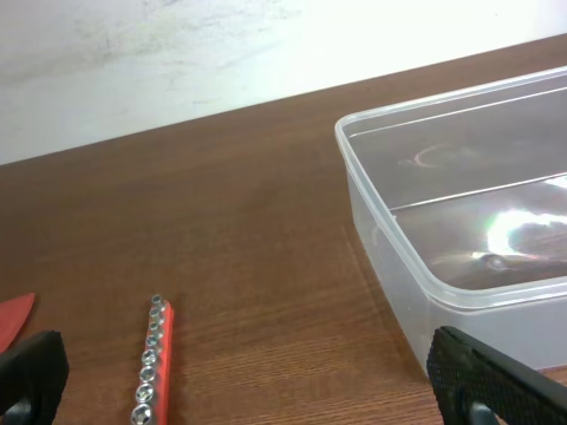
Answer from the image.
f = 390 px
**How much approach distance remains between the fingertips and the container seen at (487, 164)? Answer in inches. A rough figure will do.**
9 in

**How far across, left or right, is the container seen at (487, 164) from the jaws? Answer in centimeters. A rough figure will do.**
20 cm right

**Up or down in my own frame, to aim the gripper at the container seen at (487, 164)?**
down

